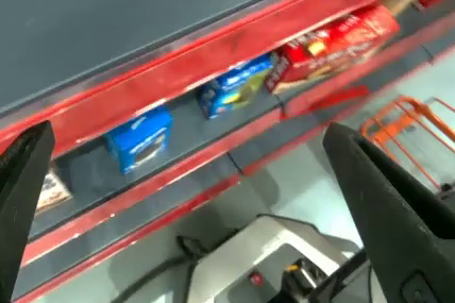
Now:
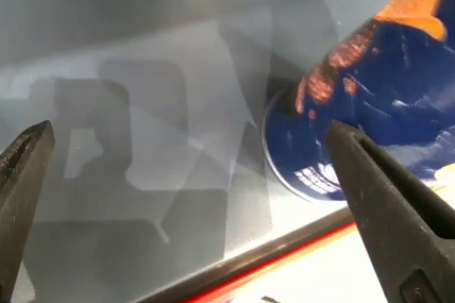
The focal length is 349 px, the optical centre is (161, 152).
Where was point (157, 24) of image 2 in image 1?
out of view
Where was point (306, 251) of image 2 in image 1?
[265, 3]
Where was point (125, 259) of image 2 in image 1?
[159, 11]
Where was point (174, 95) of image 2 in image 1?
out of view
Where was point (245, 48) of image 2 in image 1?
out of view
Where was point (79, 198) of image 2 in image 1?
out of view
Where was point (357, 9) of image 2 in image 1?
out of view
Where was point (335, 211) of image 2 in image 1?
out of view
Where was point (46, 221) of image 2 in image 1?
out of view
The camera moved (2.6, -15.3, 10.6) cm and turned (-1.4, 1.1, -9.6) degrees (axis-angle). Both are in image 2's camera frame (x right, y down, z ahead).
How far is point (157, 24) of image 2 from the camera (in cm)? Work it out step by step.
In image 1: out of view, so can't triangulate
Depth ≈ 17.7 cm
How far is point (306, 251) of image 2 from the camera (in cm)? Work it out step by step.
In image 1: (265, 3)
Lens distortion: small
Without the rotation = (265, 3) rotated by (1.4, -1.1, 9.6) degrees = (283, 13)
Parallax in y = 13 - 251 = -238 px
Pixels from centre = 13 - 152 = -139 px
Depth = (focal length × move down - pixels from centre × move ahead) / parallax = (349 × (-15.3) - (-139) × 10.6) / (-238) = (-5339.7 - (-1473.4)) / (-238) = -3866.3 / (-238) = 16.2 cm
